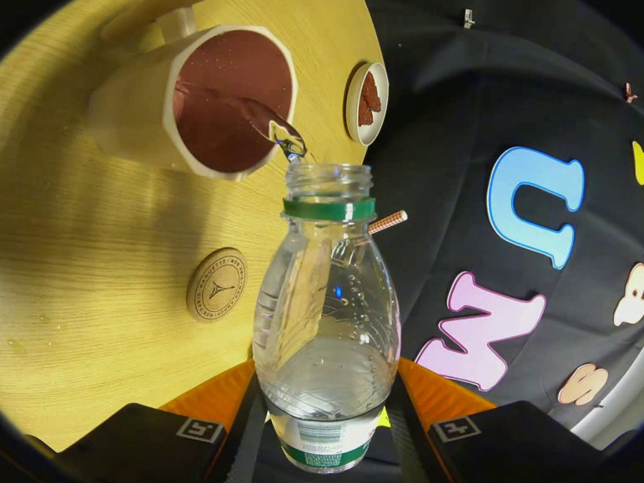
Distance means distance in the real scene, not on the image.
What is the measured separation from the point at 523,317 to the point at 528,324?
31mm

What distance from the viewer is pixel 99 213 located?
0.136m

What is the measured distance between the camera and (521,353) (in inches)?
19.98

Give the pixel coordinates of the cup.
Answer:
(198, 103)

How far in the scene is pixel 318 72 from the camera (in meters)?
0.340

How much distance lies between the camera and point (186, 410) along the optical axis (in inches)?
3.09

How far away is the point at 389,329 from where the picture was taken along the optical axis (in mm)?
97

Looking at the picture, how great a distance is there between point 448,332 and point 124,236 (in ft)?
2.166

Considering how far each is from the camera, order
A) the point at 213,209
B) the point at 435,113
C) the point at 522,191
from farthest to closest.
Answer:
the point at 435,113
the point at 522,191
the point at 213,209

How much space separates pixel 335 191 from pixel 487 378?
0.749 metres

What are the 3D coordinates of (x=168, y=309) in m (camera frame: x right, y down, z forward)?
(-0.139, 0.070, 0.213)

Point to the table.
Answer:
(64,268)

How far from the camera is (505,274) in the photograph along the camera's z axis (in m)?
0.538

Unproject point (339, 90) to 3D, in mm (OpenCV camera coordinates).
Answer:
(28, -307, 415)

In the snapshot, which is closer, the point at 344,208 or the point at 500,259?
the point at 344,208

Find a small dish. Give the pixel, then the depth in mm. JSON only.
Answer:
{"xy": [367, 103], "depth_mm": 492}

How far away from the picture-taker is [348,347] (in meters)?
0.091

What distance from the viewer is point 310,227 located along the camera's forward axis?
0.092 metres

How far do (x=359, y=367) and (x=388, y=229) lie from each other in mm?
571

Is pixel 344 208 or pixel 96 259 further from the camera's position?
pixel 96 259

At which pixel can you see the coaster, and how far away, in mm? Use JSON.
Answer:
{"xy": [216, 284], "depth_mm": 262}
